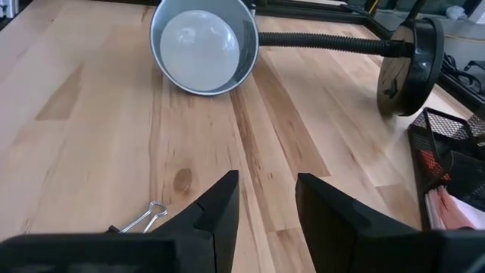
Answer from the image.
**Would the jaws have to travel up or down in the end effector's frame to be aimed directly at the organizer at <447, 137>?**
down

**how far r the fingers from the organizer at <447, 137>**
13.1 inches

